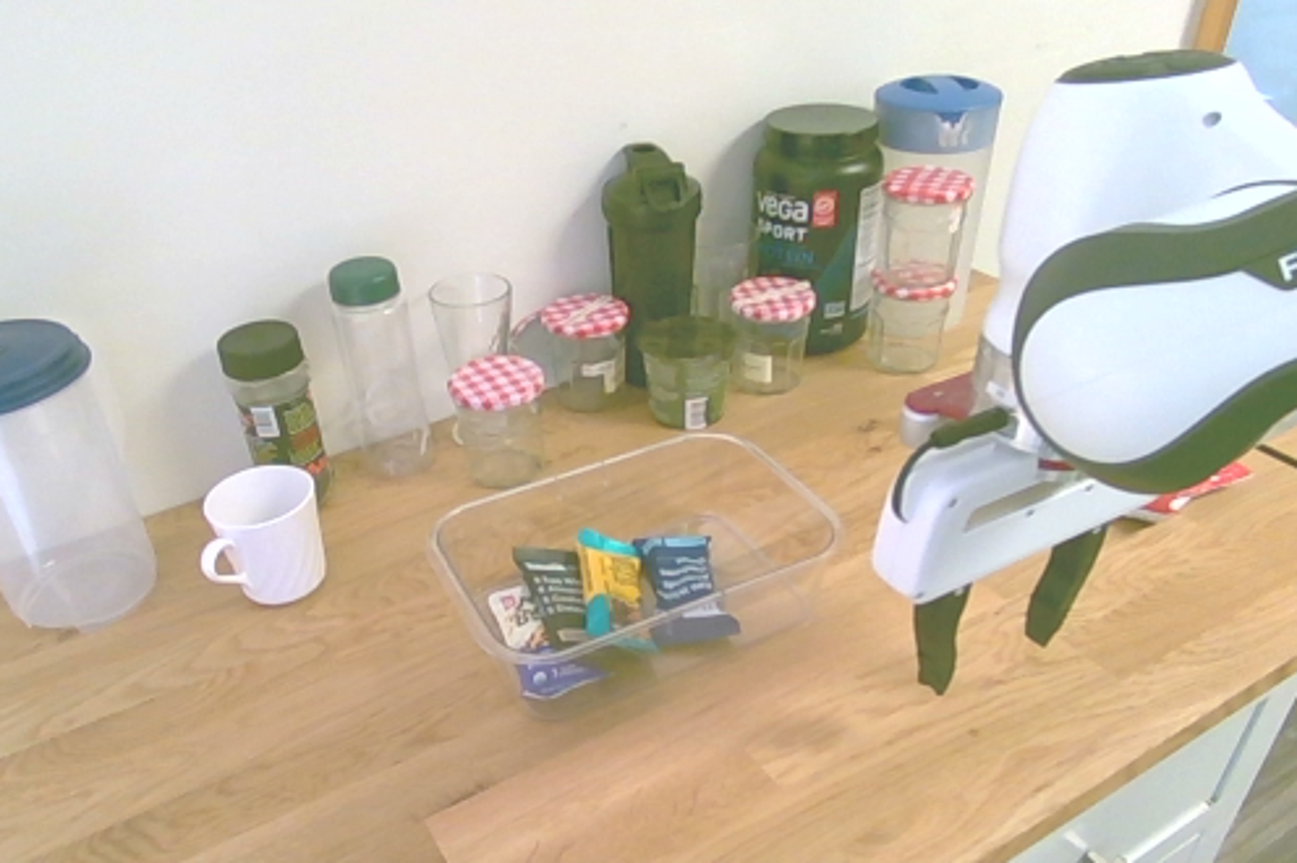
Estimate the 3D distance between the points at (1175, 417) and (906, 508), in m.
0.173
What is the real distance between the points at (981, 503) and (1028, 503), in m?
0.035
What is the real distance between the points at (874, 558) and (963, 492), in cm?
6.2
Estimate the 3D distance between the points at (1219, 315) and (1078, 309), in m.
0.047
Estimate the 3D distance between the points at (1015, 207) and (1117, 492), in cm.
19.1
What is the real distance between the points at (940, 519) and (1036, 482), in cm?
6.9
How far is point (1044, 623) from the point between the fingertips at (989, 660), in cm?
4.3
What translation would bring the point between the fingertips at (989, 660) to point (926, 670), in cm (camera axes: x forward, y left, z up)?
-2.0, 4.6, -0.4
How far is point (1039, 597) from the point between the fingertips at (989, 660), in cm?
5.0
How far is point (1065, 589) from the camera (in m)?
0.626
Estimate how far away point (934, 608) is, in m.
0.587
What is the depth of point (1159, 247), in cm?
35.4
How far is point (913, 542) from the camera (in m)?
0.525
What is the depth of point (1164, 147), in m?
0.426
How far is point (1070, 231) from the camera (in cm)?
45.6
